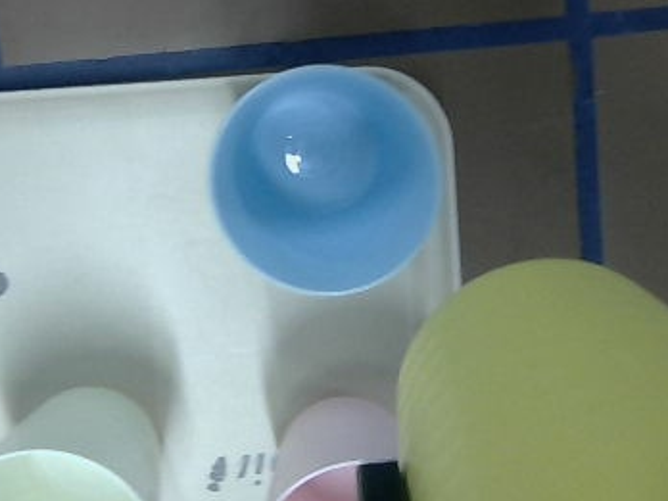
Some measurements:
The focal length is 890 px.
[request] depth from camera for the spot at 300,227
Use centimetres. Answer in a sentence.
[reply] The depth of the spot at 300,227 is 33.9 centimetres.
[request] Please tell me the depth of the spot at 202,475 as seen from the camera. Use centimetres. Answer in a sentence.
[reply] As far as I can tell, the spot at 202,475 is 40.1 centimetres from the camera.
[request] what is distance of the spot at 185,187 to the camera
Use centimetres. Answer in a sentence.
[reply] The spot at 185,187 appears at a camera distance of 37.0 centimetres.
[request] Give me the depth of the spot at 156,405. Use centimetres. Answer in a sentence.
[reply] The spot at 156,405 lies at roughly 39.1 centimetres from the camera.
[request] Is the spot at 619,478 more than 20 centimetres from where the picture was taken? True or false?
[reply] false
